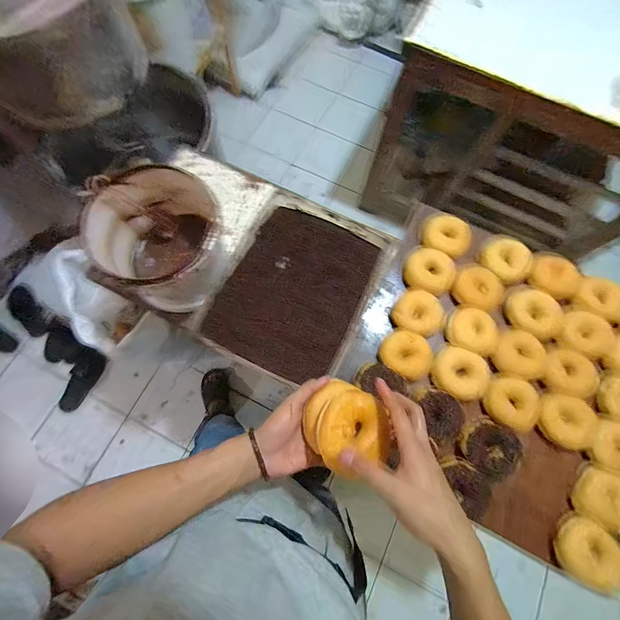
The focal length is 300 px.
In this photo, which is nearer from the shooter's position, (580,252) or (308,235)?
(308,235)

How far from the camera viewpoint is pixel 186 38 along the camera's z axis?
1.416m

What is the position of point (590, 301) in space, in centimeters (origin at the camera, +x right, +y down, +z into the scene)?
(60.1, -1.8, 64.7)

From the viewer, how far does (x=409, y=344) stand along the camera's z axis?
1.995 feet

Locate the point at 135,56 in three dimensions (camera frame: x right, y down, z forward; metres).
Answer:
(-0.501, -0.728, 0.869)

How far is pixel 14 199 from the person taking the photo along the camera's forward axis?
86.0cm

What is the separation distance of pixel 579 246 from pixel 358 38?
2.105 metres

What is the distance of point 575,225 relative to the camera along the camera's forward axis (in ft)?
4.246

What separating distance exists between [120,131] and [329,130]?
4.669ft

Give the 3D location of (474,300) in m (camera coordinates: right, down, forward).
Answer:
(0.343, -0.020, 0.629)

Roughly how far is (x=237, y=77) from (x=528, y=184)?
1.814m

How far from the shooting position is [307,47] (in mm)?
2184

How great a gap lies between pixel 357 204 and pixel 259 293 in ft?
4.064

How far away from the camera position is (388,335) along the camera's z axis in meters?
0.621

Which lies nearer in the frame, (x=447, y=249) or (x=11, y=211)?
(x=447, y=249)

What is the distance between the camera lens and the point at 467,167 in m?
1.329

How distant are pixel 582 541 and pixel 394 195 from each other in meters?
1.430

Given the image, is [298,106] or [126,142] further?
[298,106]

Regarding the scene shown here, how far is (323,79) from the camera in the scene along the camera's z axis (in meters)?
2.134

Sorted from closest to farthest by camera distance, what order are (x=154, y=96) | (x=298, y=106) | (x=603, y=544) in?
(x=603, y=544), (x=154, y=96), (x=298, y=106)

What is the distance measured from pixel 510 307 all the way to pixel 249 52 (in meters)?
2.298

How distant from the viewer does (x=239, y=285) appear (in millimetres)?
635

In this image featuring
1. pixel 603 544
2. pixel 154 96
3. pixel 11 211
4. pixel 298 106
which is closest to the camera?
pixel 603 544
